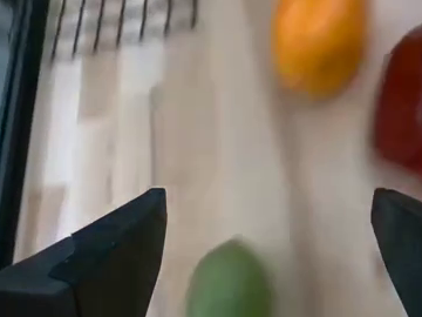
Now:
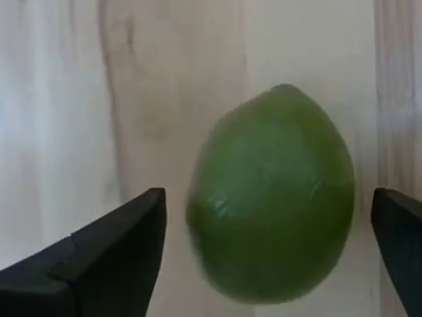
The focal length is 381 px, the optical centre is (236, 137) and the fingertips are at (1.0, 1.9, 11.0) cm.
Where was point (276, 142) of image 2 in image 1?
[227, 271]
